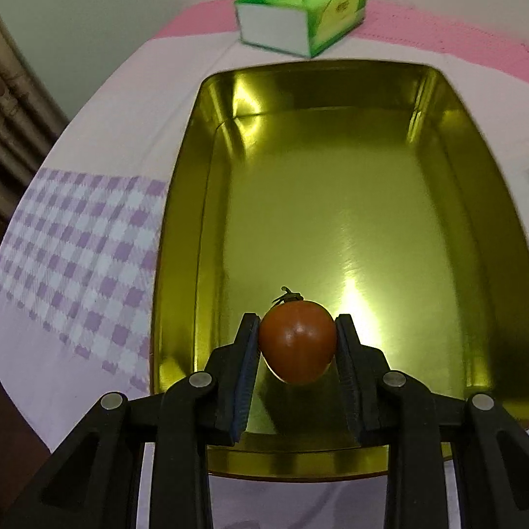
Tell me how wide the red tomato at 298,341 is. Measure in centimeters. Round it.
3
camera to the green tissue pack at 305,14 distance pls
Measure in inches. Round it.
9
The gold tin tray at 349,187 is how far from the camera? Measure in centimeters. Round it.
19
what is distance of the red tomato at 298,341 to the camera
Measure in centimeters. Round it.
10
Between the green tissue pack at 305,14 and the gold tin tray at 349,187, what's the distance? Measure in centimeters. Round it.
18
